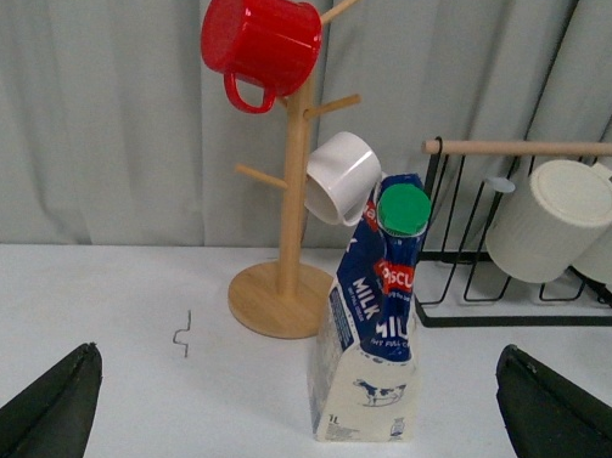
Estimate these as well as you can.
If the true camera distance of the cup were mistakenly recorded as the distance of the wooden mug tree, would the recorded value for the wooden mug tree be too high or too low?
Too low.
If a level laser beam moves upward across the image from its bottom, which of the green cap at (404, 203) or the cup does it cross first?
The green cap.
If this photo were turned upside down, would the green cap at (404, 203) show up to the left or right of the cup?
Left.
Someone behind the camera is looking at the green cap at (404, 203). Which way should they turn their head to see the wooden mug tree, left or right?
Left.
Plotting raw top-origin pixel (x, y) centers on a standard y-up chart, which point sits nearer the chart's bottom, the cup or the green cap at (404, 203)?
The cup.
Pulled directly away from the camera, would the cup lead the way ahead of the wooden mug tree?
No.
